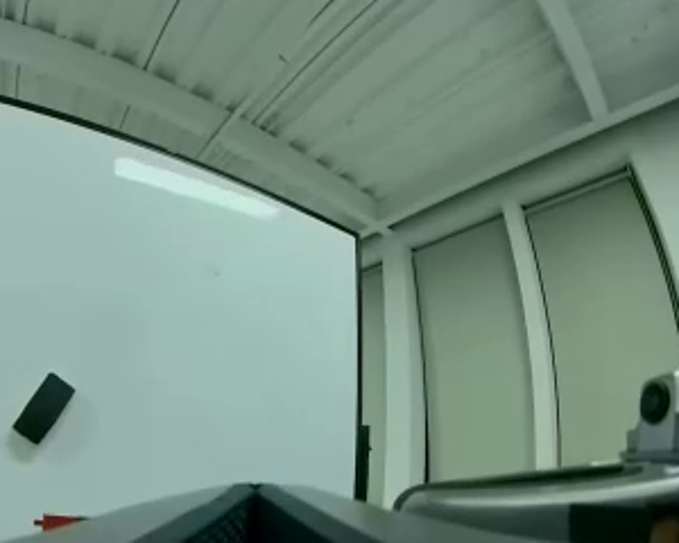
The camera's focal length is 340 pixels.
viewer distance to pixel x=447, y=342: 2.05 m
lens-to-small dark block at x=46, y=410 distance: 0.34 m
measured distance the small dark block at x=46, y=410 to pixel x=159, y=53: 1.55 m
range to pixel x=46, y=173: 0.44 m
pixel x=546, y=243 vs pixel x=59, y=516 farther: Pixel x=546, y=243
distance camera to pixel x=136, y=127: 1.56 m
